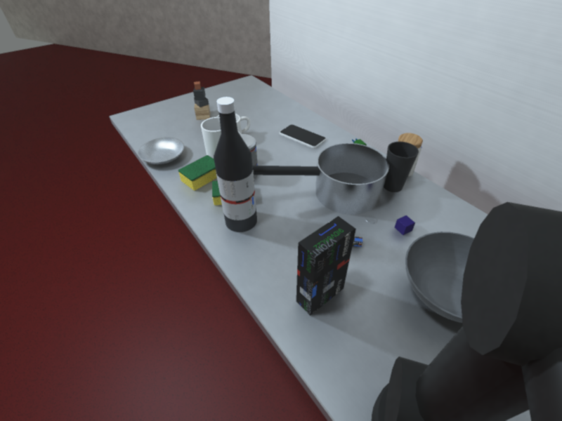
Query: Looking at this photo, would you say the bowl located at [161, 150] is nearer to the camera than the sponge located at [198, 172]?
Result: No
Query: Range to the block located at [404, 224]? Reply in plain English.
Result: Relative to the camera, the block located at [404, 224] sits at a depth of 74.4 cm.
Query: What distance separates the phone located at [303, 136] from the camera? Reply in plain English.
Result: Measured from the camera, the phone located at [303, 136] is 105.4 cm away.
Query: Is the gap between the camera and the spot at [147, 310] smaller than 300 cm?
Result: Yes
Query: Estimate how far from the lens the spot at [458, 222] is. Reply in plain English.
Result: The spot at [458, 222] is at a depth of 78.6 cm.
